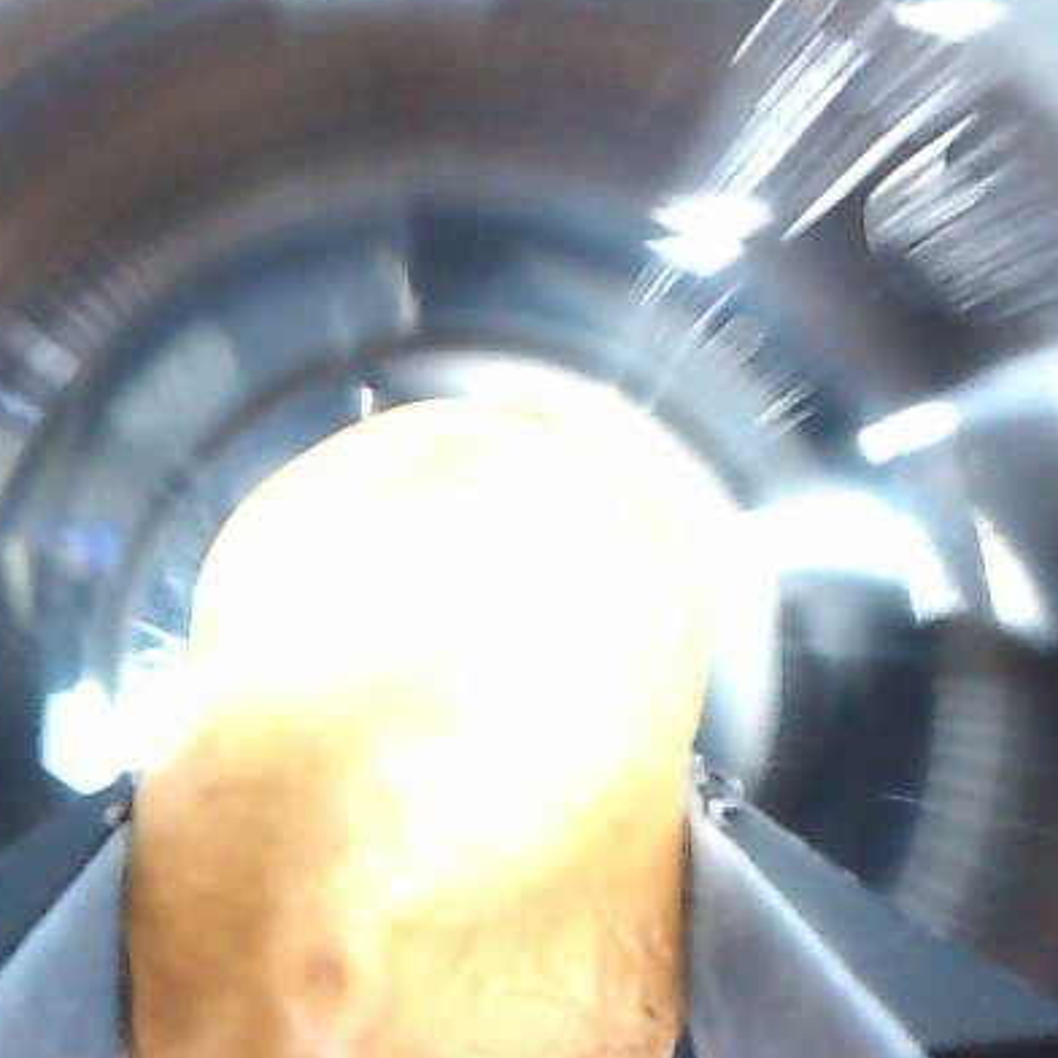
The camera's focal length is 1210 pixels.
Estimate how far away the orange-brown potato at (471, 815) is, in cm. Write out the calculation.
Physical size ≈ 4.8 cm
Edges: (141, 793), (680, 829)
Size in pixels = √((680 - 141)² + (829 - 793)²) = 540 px
Depth = focal length · physical size / size in pixels = 1210 · 4.8 / 540 = 10.8 cm
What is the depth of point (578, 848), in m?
0.104
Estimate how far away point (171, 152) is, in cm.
18.6
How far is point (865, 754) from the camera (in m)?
0.220
